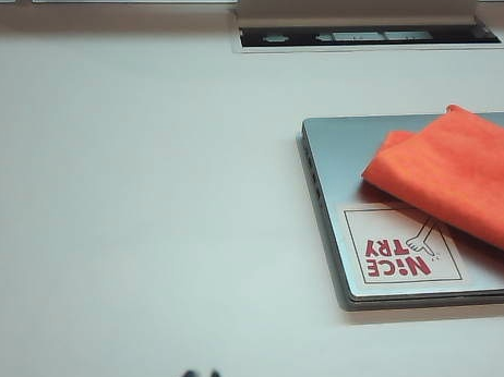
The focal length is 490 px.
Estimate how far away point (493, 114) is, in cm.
54.5
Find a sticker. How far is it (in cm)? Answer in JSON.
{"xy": [402, 245], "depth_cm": 40.3}
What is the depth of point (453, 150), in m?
0.47
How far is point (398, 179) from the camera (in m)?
0.42
